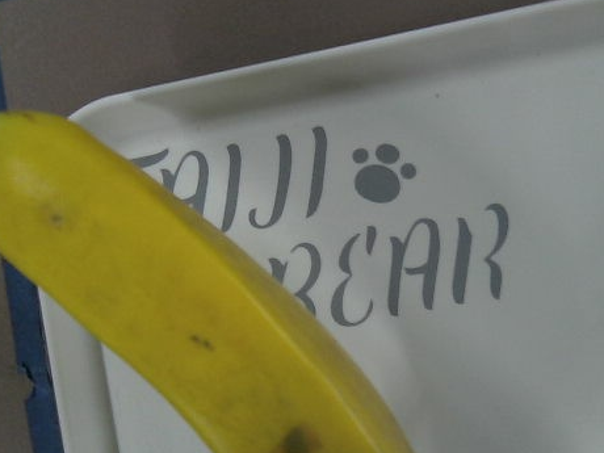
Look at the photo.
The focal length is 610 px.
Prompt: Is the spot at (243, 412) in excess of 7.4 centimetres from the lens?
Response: Yes.

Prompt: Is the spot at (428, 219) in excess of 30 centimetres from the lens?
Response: No.

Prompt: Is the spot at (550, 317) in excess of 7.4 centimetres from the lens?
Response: Yes.

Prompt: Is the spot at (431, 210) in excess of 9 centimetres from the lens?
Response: Yes.

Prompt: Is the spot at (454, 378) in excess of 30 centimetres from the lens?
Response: No.

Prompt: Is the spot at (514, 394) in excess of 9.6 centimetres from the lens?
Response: Yes.

